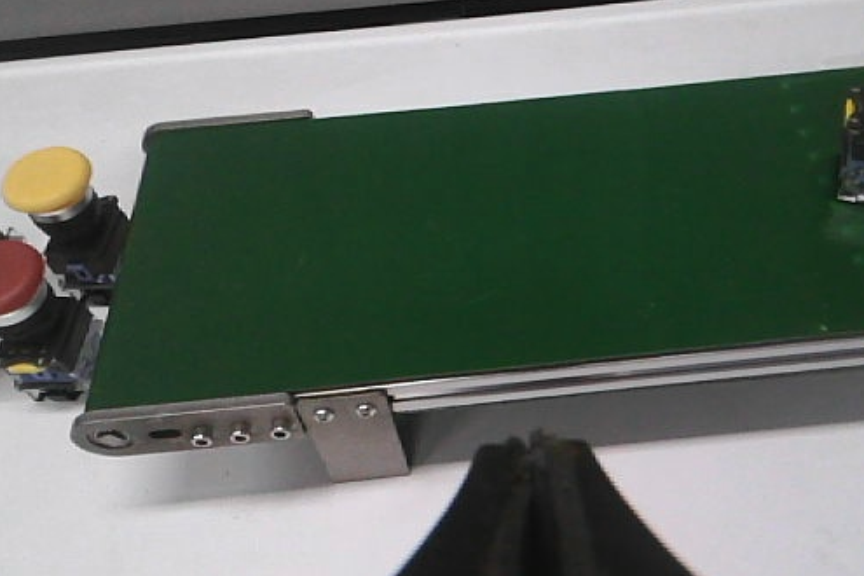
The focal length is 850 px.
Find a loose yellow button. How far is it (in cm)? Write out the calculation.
Position in the image: (49, 184)
Edge pixels: (2, 183), (89, 183)
Size in the image = 89 − 2 = 87 px
Physical size ≈ 3.7 cm
Depth = focal length × physical size / size in the image = 850 × 3.7 / 87 = 36.1 cm
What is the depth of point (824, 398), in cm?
38.5
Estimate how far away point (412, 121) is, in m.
0.399
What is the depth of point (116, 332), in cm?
33.3
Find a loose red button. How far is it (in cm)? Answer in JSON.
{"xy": [6, 283], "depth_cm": 34.1}
